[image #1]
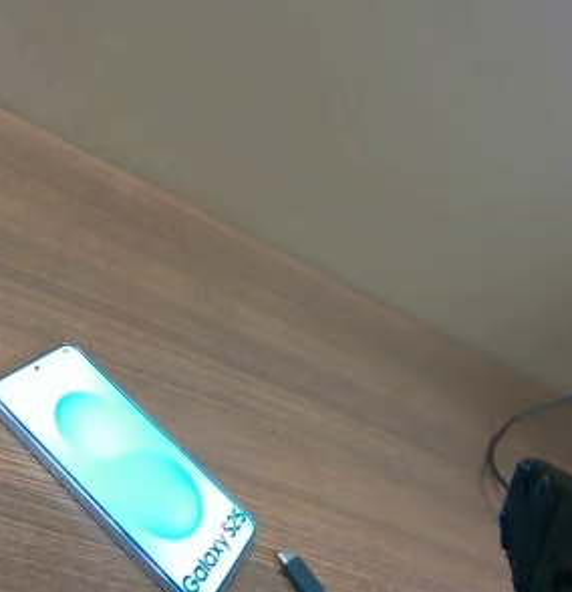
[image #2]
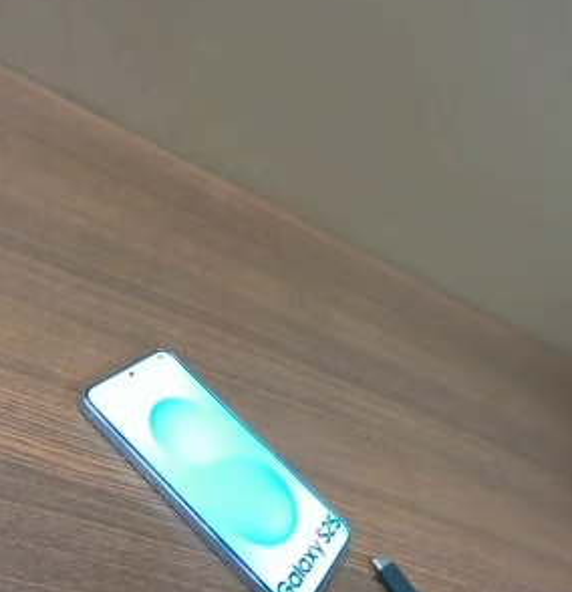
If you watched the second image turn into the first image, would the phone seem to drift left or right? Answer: Left.
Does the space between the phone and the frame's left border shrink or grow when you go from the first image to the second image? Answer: Grow.
